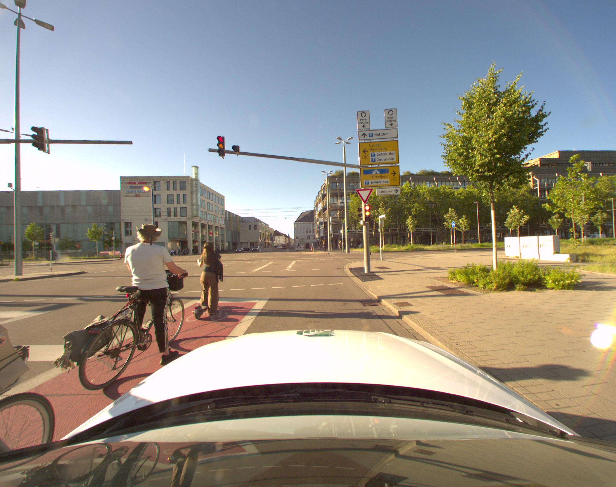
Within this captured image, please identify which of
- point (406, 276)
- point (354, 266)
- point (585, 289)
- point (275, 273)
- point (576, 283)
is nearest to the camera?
point (585, 289)

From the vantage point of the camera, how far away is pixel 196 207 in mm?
62589

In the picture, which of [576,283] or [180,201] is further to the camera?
[180,201]

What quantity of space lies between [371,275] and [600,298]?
6.47 meters

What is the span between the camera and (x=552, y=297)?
5.12 meters

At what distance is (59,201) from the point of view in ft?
194

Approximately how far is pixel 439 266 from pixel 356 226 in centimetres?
5488

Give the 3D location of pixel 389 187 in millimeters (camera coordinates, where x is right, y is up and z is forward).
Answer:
(3795, 2657, 11336)

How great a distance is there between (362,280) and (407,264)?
19.4 ft

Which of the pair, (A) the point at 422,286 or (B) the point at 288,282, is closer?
(A) the point at 422,286

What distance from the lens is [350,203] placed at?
59.6m

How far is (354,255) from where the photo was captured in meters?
24.7

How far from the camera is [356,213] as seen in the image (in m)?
60.5

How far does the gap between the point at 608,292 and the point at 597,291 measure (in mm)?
166

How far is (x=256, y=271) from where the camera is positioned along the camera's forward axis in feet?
42.3

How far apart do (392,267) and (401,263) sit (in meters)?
2.27

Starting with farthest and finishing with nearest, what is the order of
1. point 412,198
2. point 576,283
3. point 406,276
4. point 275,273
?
point 412,198 > point 275,273 > point 406,276 > point 576,283

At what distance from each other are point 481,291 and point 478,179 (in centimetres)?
368

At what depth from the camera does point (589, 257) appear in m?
12.6

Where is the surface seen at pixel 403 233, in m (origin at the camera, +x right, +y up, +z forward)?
(26.67, 2.59, 67.50)

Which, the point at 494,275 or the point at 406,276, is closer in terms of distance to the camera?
the point at 494,275

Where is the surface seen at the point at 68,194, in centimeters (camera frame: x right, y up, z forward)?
(-6282, 1201, 5937)

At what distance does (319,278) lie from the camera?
32.1 ft
